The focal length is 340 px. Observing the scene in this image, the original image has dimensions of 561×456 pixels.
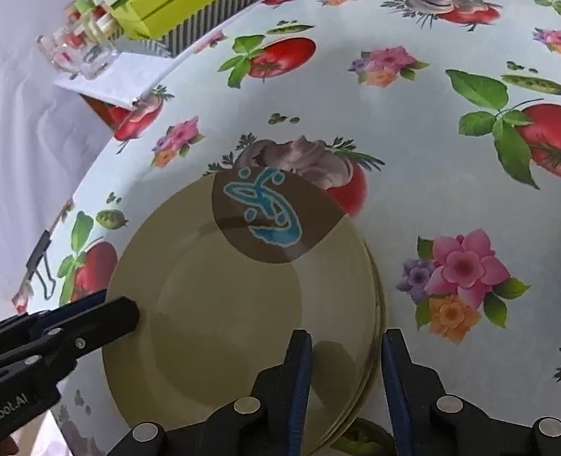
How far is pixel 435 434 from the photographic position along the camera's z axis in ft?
0.19

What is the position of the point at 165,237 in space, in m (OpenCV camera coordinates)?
(-0.063, 0.005, 0.178)

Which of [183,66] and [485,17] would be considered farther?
[183,66]

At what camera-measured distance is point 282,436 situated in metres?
0.07

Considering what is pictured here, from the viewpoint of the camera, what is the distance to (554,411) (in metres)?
0.09

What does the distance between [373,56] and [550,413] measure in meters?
0.27

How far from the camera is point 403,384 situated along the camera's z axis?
7.7 centimetres

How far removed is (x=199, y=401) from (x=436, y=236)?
0.14 metres

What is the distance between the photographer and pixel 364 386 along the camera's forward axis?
0.11 m

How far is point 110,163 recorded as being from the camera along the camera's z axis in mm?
314

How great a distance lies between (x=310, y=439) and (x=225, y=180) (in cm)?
13.0

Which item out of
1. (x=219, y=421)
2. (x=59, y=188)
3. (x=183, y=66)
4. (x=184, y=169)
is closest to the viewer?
(x=219, y=421)

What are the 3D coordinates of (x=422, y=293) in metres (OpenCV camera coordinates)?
(0.064, 0.030, 0.142)

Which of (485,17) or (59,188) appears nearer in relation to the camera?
(485,17)

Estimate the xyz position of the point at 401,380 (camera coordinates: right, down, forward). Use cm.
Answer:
(3.1, 4.1, 7.9)

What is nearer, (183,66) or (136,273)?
(136,273)

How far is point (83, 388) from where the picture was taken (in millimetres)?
195

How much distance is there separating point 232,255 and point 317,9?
30.8 cm

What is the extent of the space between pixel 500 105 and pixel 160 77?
1.242 feet

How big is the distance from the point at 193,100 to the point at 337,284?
25.4 centimetres

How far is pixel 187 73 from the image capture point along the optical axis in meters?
0.34

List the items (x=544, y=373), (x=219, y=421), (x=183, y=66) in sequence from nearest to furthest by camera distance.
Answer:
(x=219, y=421), (x=544, y=373), (x=183, y=66)

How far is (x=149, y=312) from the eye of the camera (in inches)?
6.54
